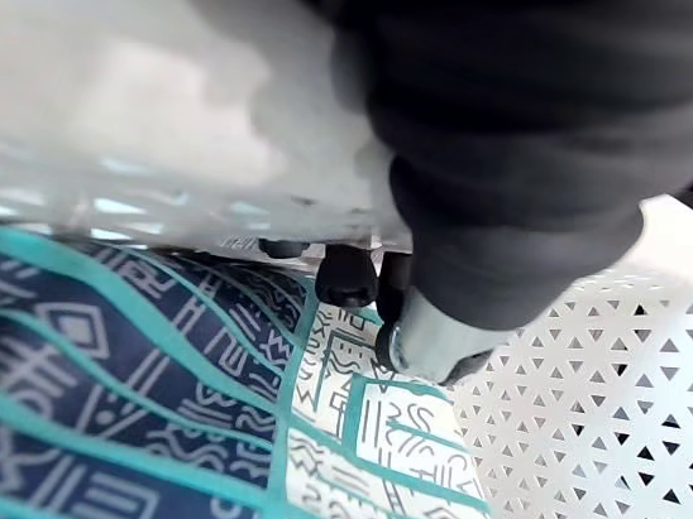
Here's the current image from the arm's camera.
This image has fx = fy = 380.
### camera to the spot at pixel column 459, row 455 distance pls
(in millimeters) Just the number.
121

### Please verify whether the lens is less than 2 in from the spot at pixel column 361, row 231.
no

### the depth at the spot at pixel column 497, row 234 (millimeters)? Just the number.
61

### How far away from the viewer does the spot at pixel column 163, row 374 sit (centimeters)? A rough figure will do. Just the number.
9

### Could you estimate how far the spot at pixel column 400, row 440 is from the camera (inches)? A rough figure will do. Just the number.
5

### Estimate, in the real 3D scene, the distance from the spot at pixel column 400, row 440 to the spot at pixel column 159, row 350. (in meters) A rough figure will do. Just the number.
0.08

